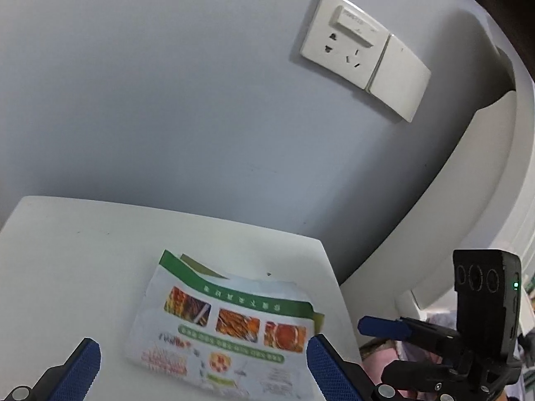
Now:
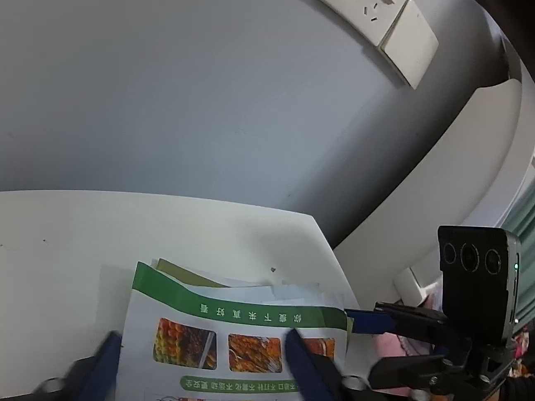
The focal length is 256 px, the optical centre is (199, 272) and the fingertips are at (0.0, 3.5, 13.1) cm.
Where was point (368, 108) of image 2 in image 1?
[366, 144]
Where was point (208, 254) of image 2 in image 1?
[218, 255]
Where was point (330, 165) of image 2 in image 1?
[337, 196]
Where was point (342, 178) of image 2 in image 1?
[351, 208]
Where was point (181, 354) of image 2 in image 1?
[183, 311]
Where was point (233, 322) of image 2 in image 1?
[225, 301]
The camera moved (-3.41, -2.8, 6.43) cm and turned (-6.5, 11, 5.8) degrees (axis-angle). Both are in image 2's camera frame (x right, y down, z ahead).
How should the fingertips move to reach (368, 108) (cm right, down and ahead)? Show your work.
In image 1: (366, 144)
Lens distortion: too large to triangulate
Depth ≈ 17.5 cm
Right of the camera ≈ 17.0 cm
Down from the camera ≈ -16.5 cm
Offset = (right, down, depth) − fingertips = (17.0, -16.5, 17.5) − (0.0, 3.5, 13.1) = (17.0, -20.0, 4.4) cm
Between the fingers? no
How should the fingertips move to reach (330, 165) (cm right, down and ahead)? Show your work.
In image 1: (337, 196)
Lens distortion: large, but it has little effect on this depth
Corrected for the turn = (337, 196) rotated by (6.5, -11, -5.8) degrees = (274, 160)
Parallax in x = 274 − 330 = -56 px
Pixels from centre = 274 − 199 = 75 px
Depth = (focal length × move right − pixels from centre × move ahead) ÷ parallax = (256 × (-3.41) − 75 × 6.43) ÷ (-56) = (-872.96 − 482.25) ÷ (-56) = -1355.21 ÷ (-56) = 24.2 cm
Right of the camera ≈ 14.7 cm
Down from the camera ≈ -12.0 cm
Offset = (right, down, depth) − fingertips = (14.7, -12.0, 24.2) − (0.0, 3.5, 13.1) = (14.7, -15.5, 11.1) cm
Between the fingers? no
